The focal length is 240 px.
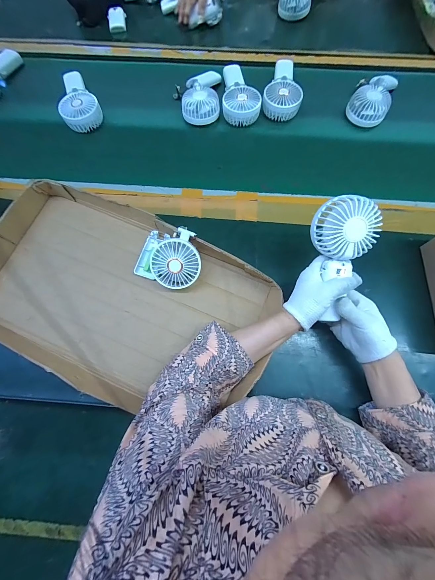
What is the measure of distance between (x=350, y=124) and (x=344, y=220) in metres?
0.409

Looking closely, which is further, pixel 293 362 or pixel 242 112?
pixel 242 112

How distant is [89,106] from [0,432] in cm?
129.2

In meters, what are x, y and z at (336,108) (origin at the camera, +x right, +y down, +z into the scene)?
(0.286, -0.439, 0.576)

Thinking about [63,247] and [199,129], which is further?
[199,129]

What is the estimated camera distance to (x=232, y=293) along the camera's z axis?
18.09 inches

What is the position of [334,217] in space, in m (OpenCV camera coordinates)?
(0.160, -0.098, 0.324)

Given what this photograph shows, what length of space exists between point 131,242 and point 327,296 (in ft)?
1.211

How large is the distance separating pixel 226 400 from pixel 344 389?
0.207 metres

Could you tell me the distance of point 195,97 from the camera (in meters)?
0.540

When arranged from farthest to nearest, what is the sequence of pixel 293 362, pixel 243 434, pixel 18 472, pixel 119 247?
pixel 18 472
pixel 119 247
pixel 293 362
pixel 243 434

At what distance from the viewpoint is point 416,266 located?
46.7 cm

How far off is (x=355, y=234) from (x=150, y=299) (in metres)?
0.356

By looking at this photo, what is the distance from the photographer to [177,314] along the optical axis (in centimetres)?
45.3

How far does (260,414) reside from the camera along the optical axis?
0.285 m

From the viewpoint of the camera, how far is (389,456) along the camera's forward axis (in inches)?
10.19

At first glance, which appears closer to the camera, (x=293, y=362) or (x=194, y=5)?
(x=293, y=362)

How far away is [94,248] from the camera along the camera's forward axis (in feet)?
1.564

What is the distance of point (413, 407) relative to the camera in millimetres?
334

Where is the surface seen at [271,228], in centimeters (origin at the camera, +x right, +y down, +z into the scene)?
(11.2, -12.8, 49.6)

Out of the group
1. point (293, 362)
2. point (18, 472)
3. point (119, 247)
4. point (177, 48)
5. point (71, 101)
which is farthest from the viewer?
point (18, 472)

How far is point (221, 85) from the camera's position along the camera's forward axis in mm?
611

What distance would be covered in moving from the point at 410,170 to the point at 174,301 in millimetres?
617
